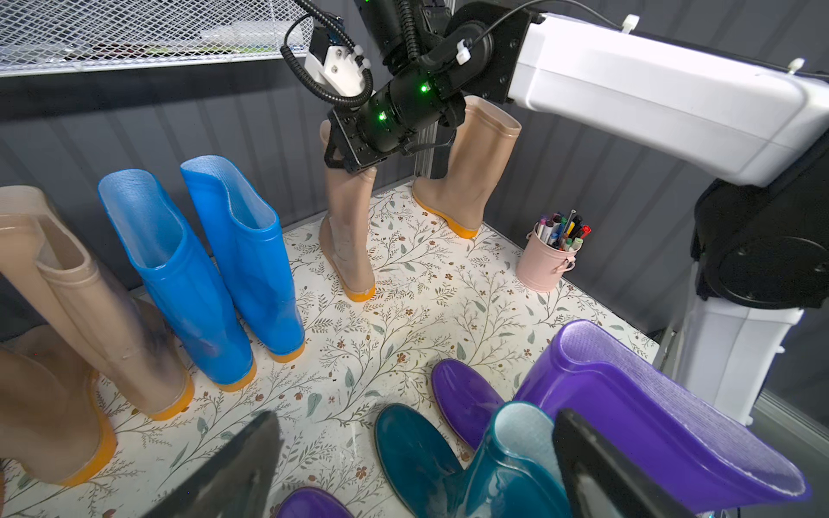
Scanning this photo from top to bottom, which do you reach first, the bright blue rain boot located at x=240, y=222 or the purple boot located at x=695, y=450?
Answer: The bright blue rain boot.
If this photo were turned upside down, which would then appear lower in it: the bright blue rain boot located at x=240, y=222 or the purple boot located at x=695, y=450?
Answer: The bright blue rain boot.
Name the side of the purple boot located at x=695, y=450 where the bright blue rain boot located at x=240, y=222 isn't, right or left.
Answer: Right.
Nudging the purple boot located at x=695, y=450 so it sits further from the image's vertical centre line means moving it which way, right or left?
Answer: Right.
